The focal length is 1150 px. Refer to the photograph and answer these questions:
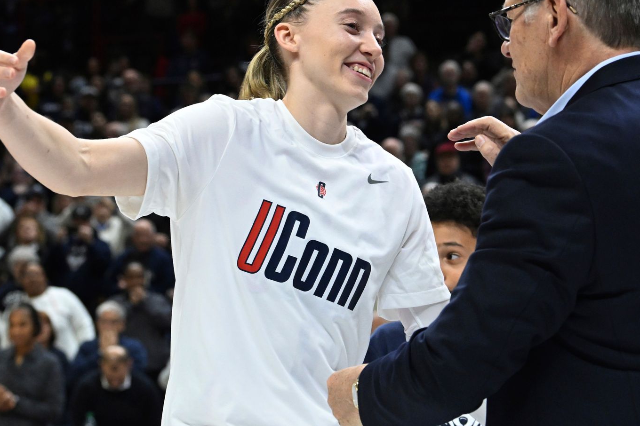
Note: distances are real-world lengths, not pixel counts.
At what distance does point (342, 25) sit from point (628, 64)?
3.35ft

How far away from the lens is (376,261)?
3061 mm

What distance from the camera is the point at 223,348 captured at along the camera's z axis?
2876mm

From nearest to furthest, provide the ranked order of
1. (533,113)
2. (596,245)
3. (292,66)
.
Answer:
(596,245), (292,66), (533,113)

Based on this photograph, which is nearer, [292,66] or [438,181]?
[292,66]

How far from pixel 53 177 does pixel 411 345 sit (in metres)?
0.89

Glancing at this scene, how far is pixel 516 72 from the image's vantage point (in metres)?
2.67

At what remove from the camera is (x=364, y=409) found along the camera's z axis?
8.00ft

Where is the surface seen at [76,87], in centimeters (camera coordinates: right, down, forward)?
(-344, -178, 1641)

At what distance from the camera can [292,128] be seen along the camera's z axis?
3160 millimetres

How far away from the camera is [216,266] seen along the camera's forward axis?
2923 millimetres

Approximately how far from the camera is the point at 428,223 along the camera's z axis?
129 inches

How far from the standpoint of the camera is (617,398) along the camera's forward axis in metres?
2.23

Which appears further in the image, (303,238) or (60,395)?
(60,395)

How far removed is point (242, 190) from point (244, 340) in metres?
0.39

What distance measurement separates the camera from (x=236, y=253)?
9.57 feet

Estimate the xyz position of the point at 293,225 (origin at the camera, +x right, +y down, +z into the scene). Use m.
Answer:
(-0.07, 0.03, 2.97)

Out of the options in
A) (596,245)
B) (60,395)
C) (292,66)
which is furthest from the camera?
(60,395)

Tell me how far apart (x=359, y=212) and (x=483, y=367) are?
3.03 ft

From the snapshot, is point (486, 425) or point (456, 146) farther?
point (456, 146)

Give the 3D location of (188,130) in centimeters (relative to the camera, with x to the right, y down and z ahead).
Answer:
(-33, -21, 291)

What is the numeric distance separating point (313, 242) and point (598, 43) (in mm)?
914

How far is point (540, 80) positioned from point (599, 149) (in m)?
0.32
